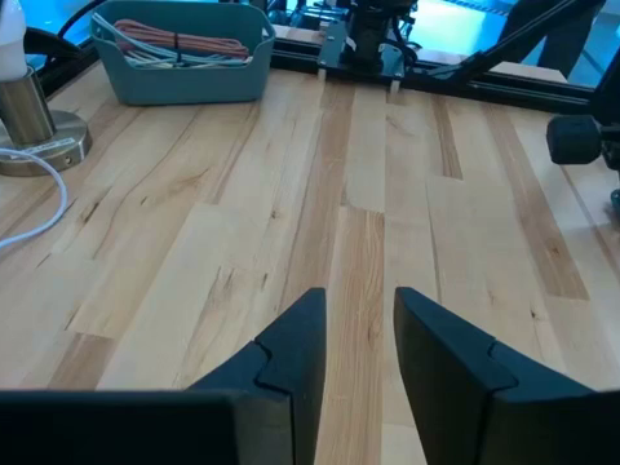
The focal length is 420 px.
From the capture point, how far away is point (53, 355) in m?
0.275

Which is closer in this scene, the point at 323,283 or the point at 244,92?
the point at 323,283

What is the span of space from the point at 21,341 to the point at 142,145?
0.260m

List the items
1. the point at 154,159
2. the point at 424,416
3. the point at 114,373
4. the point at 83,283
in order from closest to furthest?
the point at 424,416
the point at 114,373
the point at 83,283
the point at 154,159

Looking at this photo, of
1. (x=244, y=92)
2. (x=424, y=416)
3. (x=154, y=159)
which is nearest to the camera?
(x=424, y=416)

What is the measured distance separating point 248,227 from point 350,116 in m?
0.266

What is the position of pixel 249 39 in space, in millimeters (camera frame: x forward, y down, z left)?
(595, -273, 84)

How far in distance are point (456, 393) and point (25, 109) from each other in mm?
459

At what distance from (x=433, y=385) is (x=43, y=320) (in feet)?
0.985

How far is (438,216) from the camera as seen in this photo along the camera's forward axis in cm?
42.8

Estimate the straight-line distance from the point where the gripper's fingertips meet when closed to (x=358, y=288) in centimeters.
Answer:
23.7

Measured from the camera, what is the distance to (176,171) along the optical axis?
0.448 m

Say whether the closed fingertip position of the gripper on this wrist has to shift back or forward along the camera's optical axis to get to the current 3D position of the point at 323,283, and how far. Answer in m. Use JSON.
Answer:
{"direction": "forward", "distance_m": 0.231}

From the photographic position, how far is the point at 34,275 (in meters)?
0.327

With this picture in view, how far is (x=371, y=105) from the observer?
609mm

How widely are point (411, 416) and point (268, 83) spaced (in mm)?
511

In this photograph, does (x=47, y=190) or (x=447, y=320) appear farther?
(x=47, y=190)

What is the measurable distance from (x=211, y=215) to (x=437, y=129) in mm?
343

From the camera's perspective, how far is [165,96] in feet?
1.705

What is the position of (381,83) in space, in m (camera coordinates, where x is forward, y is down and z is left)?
(0.629, -0.225, -0.109)

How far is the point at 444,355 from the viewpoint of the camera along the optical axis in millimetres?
72

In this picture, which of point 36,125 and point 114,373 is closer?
point 114,373

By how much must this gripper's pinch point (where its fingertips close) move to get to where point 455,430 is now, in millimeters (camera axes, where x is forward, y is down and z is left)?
(-40, 13, -10)

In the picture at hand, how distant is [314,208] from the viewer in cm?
42.1

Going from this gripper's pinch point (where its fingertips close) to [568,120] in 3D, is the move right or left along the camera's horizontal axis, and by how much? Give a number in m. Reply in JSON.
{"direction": "right", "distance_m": 0.228}

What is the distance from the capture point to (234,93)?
53.9 centimetres

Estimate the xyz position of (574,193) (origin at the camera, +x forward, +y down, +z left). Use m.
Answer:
(0.479, -0.046, -0.312)
